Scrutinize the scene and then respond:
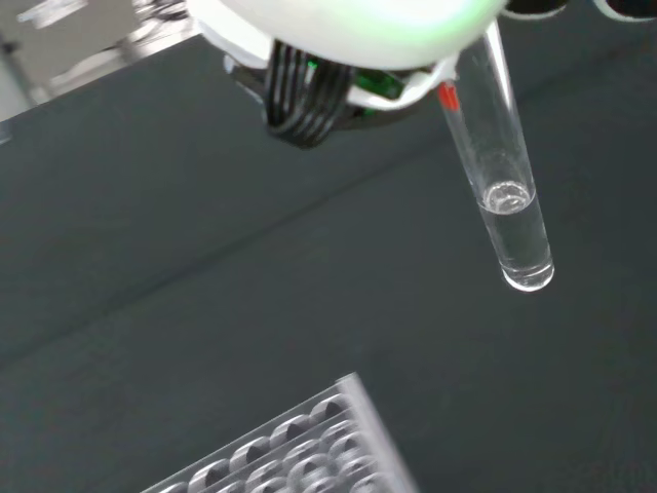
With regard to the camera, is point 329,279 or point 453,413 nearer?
point 453,413

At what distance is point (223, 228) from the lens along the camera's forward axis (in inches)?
21.87

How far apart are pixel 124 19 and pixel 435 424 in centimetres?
175.0

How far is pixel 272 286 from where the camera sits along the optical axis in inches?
19.95

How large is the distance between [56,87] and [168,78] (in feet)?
4.272

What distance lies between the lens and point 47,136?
68.0 centimetres

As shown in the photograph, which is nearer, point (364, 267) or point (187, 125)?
point (364, 267)

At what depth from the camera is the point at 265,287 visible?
0.507m

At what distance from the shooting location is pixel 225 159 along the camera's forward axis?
0.613 m

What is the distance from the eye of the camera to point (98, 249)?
22.15 inches

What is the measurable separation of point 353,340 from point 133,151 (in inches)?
12.83

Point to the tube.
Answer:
[503, 175]

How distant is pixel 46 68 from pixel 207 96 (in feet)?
4.397

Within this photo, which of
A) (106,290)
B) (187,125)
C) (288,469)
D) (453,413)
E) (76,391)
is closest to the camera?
(288,469)

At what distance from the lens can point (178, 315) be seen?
1.649ft

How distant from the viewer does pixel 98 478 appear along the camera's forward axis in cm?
42.8

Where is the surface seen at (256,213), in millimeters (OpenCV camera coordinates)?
(-67, -31, 561)

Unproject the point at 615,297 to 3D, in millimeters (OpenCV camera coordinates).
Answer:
(204, 36, 454)
